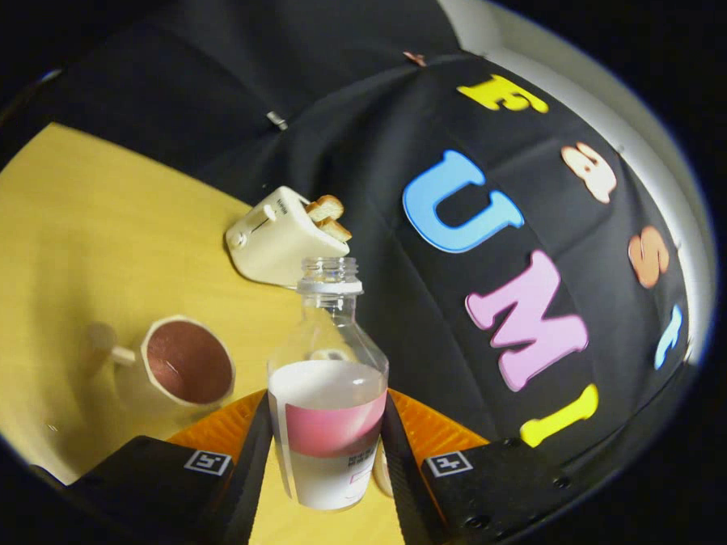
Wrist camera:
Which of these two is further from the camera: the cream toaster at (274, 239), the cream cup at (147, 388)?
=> cream toaster
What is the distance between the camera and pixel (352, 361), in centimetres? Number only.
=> 10.7
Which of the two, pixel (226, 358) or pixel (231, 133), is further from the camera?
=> pixel (231, 133)
